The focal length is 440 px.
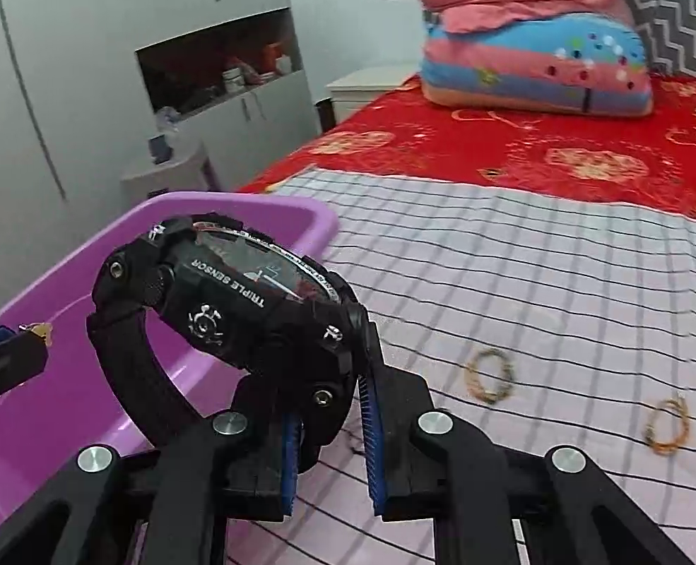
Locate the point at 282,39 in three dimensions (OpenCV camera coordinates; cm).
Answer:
(-36.4, -137.4, 217.6)

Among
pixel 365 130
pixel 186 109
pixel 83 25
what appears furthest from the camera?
pixel 186 109

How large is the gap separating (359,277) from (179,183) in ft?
3.353

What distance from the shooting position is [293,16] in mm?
2083

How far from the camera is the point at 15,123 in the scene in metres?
1.107

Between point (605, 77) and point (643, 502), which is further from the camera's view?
point (605, 77)

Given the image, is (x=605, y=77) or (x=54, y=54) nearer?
(x=605, y=77)

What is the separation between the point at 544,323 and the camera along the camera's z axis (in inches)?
17.64

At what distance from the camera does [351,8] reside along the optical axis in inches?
75.06

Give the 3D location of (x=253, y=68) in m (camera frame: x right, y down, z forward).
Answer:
(-0.497, -1.120, 2.054)

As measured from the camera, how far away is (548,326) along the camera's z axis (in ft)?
1.455

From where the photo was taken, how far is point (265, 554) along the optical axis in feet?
0.960

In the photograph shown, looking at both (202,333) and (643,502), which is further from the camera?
(643,502)

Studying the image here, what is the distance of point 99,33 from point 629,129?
1789 millimetres

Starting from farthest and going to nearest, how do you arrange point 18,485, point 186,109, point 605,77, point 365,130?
point 186,109 > point 365,130 > point 605,77 > point 18,485

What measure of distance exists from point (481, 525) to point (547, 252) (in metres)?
0.557

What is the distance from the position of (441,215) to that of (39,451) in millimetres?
626

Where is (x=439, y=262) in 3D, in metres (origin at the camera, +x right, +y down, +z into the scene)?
(0.121, -0.026, 0.567)

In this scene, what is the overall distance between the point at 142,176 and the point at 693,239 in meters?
1.482

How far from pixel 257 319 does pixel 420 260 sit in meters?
0.506

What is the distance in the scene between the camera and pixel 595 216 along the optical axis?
591 millimetres

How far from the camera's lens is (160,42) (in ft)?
4.897

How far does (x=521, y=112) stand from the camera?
3.323 feet
